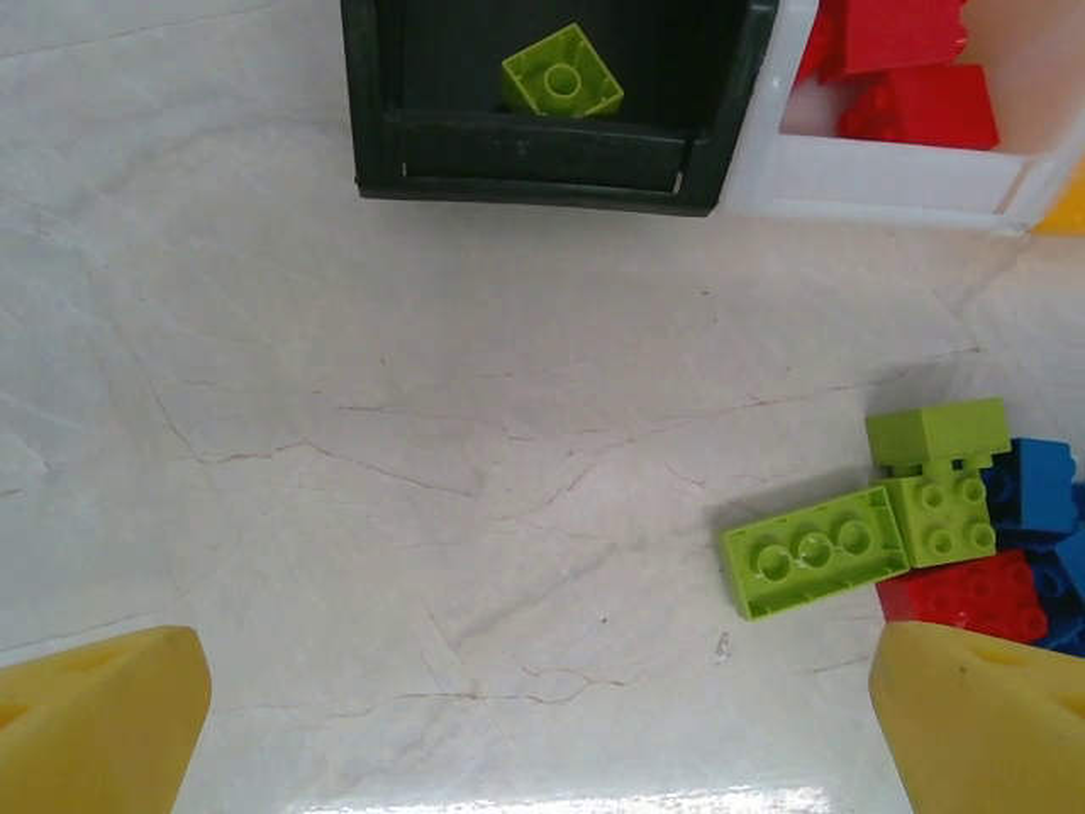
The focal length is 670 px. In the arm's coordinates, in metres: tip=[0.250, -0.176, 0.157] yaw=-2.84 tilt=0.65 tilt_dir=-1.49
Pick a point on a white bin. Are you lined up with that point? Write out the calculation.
White bin: at (792, 168)
Where the gripper would land if it went straight down: (467, 583)
Gap right in the image ≈ 0.102 m
Gap up in the image ≈ 0.135 m
Image right, in the arm's axes = (cos(yaw), sin(yaw)) = (cos(-2.84), sin(-2.84)) = (-0.955, -0.297)
Image up, in the arm's axes = (-sin(yaw), cos(yaw)) = (0.297, -0.955)
Move = gap right × image right + gap up × image up = 0.102 × (-0.955, -0.297) + 0.135 × (0.297, -0.955) = (-0.057, -0.159) m
Target = tip + move = (0.250, -0.176) + (-0.057, -0.159) = (0.193, -0.335) m
Length of the move = √((-0.057)² + (-0.159)²) = 0.169 m
Lined up (within 0.02 m)? 0.169 ≥ 0.02, so no
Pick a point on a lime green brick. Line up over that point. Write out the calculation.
Lime green brick: at (789, 560)
Where the gripper would land if it went straight down: (467, 583)
Gap right in the image ≈ 0.110 m
Gap up in the image ≈ 0.007 m
Image right, in the arm's axes = (cos(yaw), sin(yaw)) = (cos(-2.84), sin(-2.84)) = (-0.955, -0.297)
Image up, in the arm's axes = (-sin(yaw), cos(yaw)) = (0.297, -0.955)
Move = gap right × image right + gap up × image up = 0.110 × (-0.955, -0.297) + 0.007 × (0.297, -0.955) = (-0.103, -0.039) m
Target = tip + move = (0.250, -0.176) + (-0.103, -0.039) = (0.147, -0.215) m
Length of the move = √((-0.103)² + (-0.039)²) = 0.110 m
Lined up before moving (within 0.02 m)? 0.110 ≥ 0.02, so no
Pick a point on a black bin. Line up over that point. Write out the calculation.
Black bin: at (434, 134)
Where the gripper would land if it went straight down: (467, 583)
Gap right in the image ≈ -0.016 m
Gap up in the image ≈ 0.138 m
Image right, in the arm's axes = (cos(yaw), sin(yaw)) = (cos(-2.84), sin(-2.84)) = (-0.955, -0.297)
Image up, in the arm's axes = (-sin(yaw), cos(yaw)) = (0.297, -0.955)
Move = gap right × image right + gap up × image up = -0.016 × (-0.955, -0.297) + 0.138 × (0.297, -0.955) = (0.056, -0.127) m
Target = tip + move = (0.250, -0.176) + (0.056, -0.127) = (0.306, -0.303) m
Length of the move = √(0.056² + (-0.127)²) = 0.139 m
Lined up before moving (within 0.02 m)? 0.139 ≥ 0.02, so no
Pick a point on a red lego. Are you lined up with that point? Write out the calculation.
Red lego: at (936, 105)
Where the gripper would land if it went straight down: (467, 583)
Gap right in the image ≈ 0.163 m
Gap up in the image ≈ 0.168 m
Image right, in the arm's axes = (cos(yaw), sin(yaw)) = (cos(-2.84), sin(-2.84)) = (-0.955, -0.297)
Image up, in the arm's axes = (-sin(yaw), cos(yaw)) = (0.297, -0.955)
Move = gap right × image right + gap up × image up = 0.163 × (-0.955, -0.297) + 0.168 × (0.297, -0.955) = (-0.106, -0.209) m
Target = tip + move = (0.250, -0.176) + (-0.106, -0.209) = (0.144, -0.385) m
Length of the move = √((-0.106)² + (-0.209)²) = 0.234 m
Lined up (within 0.02 m)? 0.234 ≥ 0.02, so no
